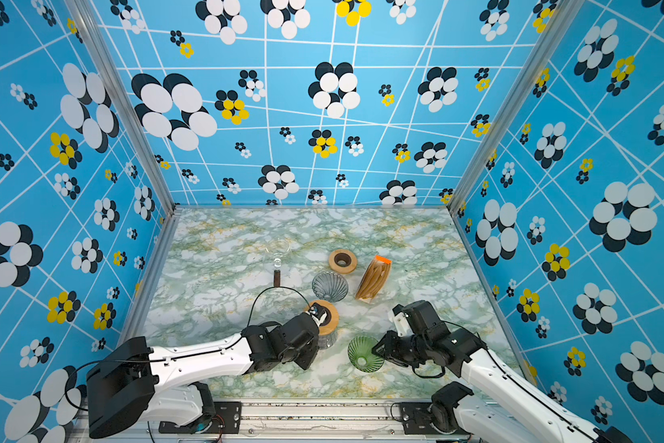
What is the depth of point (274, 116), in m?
0.973
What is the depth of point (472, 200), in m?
1.162
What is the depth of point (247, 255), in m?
1.082
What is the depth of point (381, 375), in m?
0.823
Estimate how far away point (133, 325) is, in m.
0.945
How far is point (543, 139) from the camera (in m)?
0.818
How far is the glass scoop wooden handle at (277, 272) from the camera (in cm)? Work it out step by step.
Physical size ~ 10.0 cm
Edge pixels: (277, 257), (277, 287)
Apparent size = 287 - 257 = 30 px
Focal length ~ 300 px
Distance from the camera = focal length * physical size / apparent size = 300 * 10.0 / 30 = 100.0 cm
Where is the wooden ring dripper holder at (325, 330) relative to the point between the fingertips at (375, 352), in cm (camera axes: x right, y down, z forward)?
-13.8, -6.4, -1.4
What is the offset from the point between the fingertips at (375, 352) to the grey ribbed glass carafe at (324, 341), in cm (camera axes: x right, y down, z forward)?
-13.6, -1.8, 3.1
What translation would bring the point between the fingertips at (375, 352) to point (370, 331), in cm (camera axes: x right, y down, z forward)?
1.3, -2.6, 9.8
